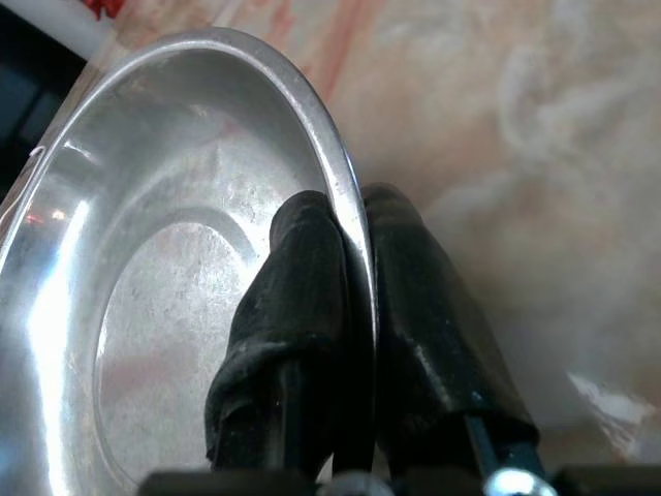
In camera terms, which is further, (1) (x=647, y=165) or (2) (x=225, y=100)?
(2) (x=225, y=100)

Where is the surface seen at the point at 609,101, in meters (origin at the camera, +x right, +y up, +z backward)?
(0.080, 0.040, -0.117)

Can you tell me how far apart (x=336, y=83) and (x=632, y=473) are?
7.42 inches

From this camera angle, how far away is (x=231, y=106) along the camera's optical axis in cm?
13.3

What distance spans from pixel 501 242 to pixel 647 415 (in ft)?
0.17

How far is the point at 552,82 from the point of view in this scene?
0.13 metres

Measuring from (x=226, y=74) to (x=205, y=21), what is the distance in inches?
12.26

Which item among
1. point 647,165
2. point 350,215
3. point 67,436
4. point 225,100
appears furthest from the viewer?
point 67,436

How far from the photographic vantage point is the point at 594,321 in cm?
9.8

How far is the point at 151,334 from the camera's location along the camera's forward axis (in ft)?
0.50

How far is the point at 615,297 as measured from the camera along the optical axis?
9.8cm

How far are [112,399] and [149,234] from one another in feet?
0.21

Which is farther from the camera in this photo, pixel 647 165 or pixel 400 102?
pixel 400 102

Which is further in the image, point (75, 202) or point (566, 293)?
point (75, 202)

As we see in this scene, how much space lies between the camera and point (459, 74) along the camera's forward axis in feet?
0.52

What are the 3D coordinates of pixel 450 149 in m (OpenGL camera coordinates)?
(0.043, 0.032, -0.146)

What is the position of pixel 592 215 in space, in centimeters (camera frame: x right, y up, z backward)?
(6.9, 0.7, -10.8)

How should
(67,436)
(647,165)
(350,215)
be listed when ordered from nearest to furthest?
(350,215)
(647,165)
(67,436)

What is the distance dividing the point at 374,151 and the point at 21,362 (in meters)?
0.18

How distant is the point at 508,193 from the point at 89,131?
164 millimetres

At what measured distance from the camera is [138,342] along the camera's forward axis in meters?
0.16

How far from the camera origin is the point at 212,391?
63 mm

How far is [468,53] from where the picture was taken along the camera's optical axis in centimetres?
16.0
